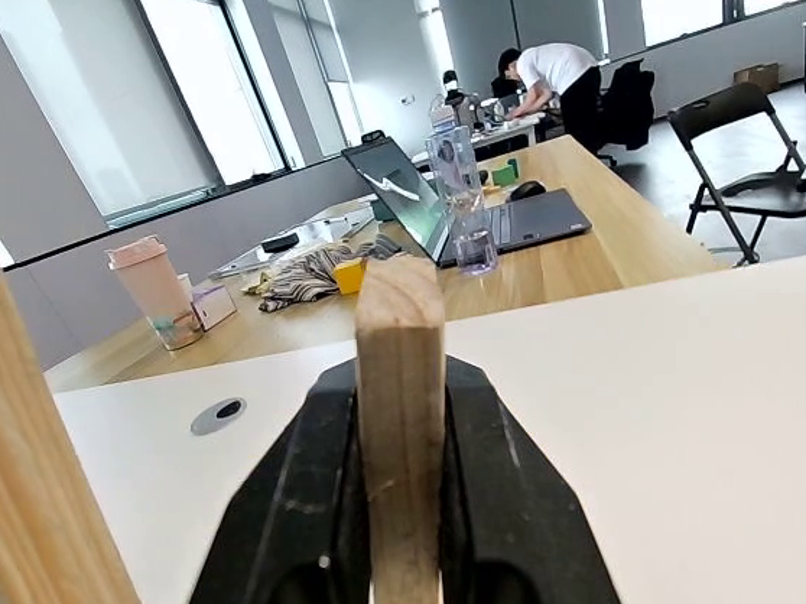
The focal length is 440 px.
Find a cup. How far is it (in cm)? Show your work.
Pixel: (142, 263)
Edges: (131, 243), (177, 347)
Size in the image = sqrt((177 - 131)**2 + (347 - 243)**2) = 114 px
Physical size ~ 17.9 cm
Distance from the camera = focal length * physical size / size in the image = 440 * 17.9 / 114 = 69.1 cm
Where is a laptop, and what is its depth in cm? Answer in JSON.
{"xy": [389, 177], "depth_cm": 79.3}
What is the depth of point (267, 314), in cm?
77.5
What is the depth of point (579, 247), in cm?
59.1
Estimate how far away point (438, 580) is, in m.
0.082
